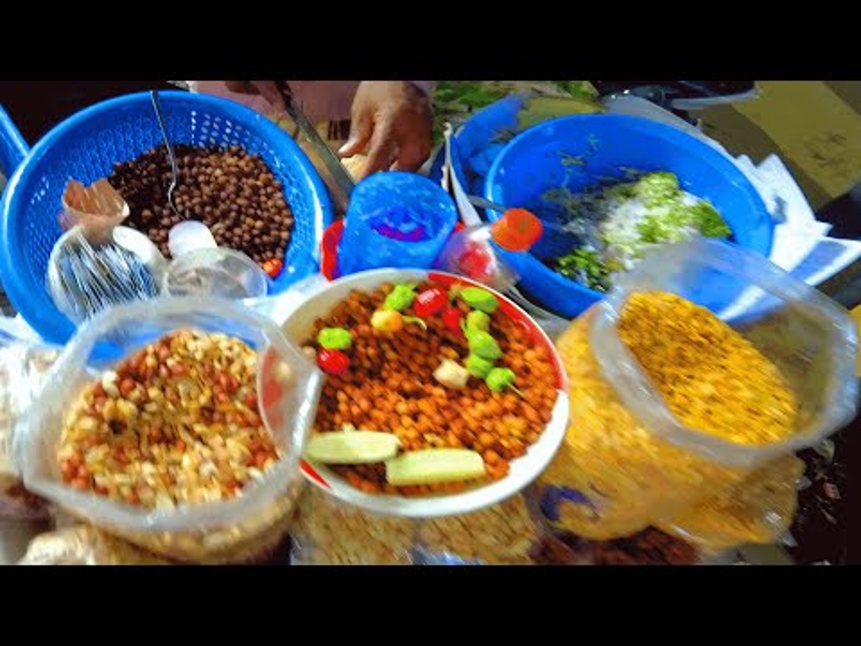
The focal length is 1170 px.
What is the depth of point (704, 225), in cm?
142.4
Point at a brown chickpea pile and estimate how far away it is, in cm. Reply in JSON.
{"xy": [427, 402], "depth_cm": 113.8}
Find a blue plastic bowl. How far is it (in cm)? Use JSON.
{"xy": [614, 162], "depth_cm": 150.0}
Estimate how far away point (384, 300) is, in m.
1.197
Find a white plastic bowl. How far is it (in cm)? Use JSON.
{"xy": [431, 503], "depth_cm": 106.5}
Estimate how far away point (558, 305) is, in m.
1.312
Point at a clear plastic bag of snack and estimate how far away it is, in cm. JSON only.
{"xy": [677, 388], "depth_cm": 109.7}
